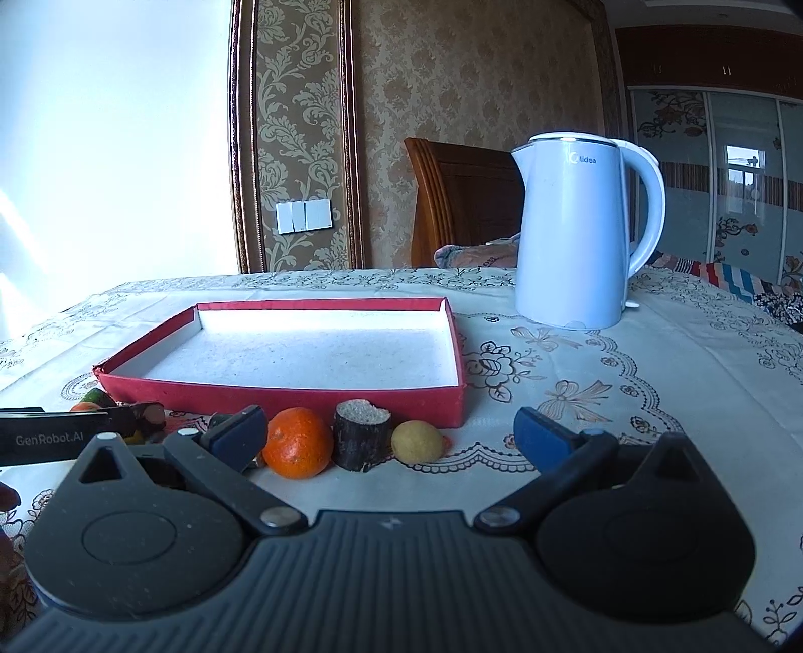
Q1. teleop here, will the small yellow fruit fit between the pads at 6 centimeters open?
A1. Yes.

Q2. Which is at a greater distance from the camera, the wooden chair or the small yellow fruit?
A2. The wooden chair.

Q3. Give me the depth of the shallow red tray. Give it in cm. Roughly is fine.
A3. 25 centimeters.

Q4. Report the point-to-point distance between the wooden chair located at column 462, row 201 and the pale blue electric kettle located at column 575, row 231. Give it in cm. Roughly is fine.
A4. 102 centimeters.

